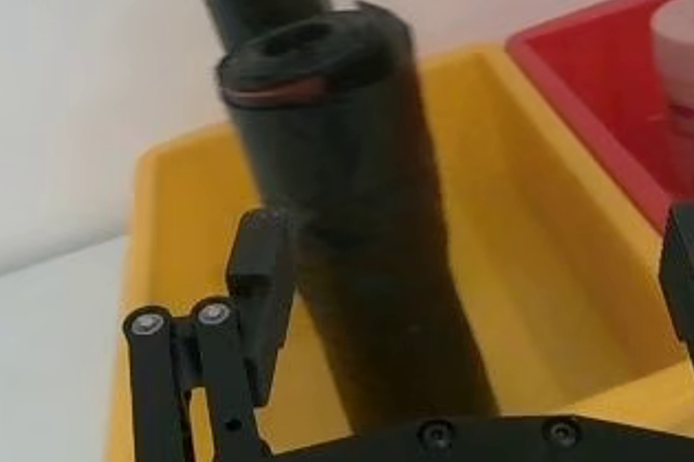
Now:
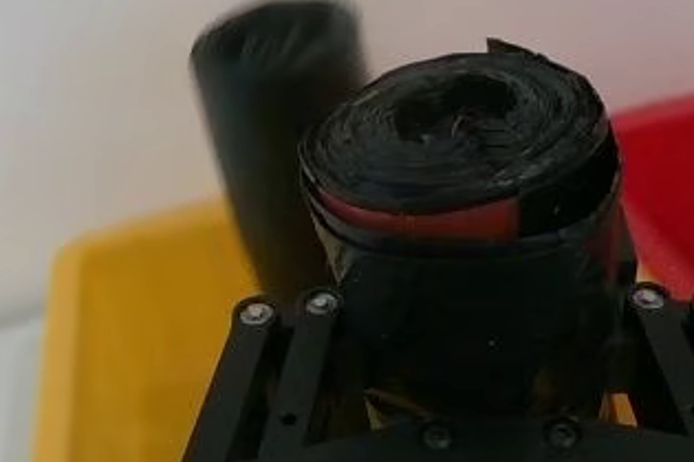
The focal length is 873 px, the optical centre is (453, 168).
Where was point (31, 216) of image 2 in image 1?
[119, 149]
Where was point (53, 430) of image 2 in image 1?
[138, 261]
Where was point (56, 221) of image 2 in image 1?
[138, 151]
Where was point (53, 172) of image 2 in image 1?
[131, 112]
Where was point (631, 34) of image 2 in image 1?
out of view
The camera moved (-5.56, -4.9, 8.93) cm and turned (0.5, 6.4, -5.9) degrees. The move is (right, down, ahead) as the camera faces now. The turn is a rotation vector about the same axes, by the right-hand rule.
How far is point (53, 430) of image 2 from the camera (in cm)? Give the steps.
Match in image 1: (138, 261)
Lens distortion: small
With the camera's turn undone = (138, 261) rotated by (-0.5, -6.4, 5.9) degrees = (14, 234)
Disparity in y = 234 - 430 = -196 px
Pixels from centre = 234 - 168 = 66 px
Depth = (focal length * move down - pixels from centre * move ahead) / disparity = (873 * (-4.9) - 66 * 8.93) / (-196) = (-4277.7 - 589.38) / (-196) = -4867.08 / (-196) = 24.8 cm
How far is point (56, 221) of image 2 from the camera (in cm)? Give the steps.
Match in image 1: (138, 151)
Lens distortion: small
With the camera's turn undone = (138, 151) rotated by (-0.5, -6.4, 5.9) degrees = (26, 119)
Disparity in y = 119 - 221 = -102 px
Pixels from centre = 119 - 168 = -49 px
Depth = (focal length * move down - pixels from centre * move ahead) / disparity = (873 * (-4.9) - (-49) * 8.93) / (-102) = (-4277.7 - (-437.57)) / (-102) = -3840.13 / (-102) = 37.6 cm
